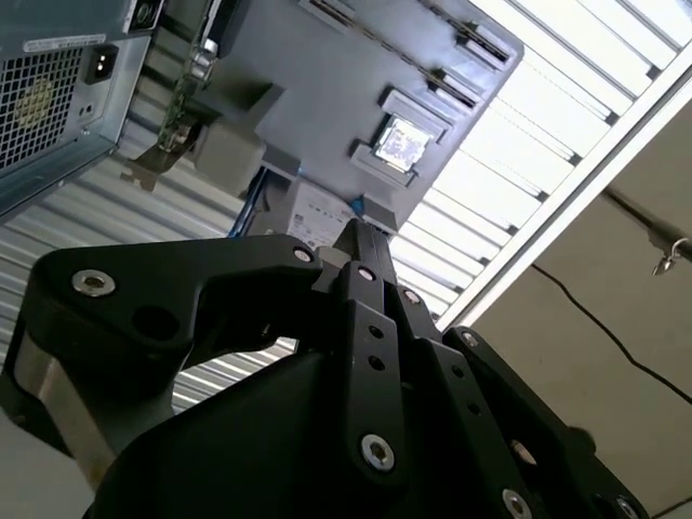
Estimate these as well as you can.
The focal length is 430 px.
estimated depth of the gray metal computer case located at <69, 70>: 25.9 centimeters
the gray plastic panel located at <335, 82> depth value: 32.2 centimeters
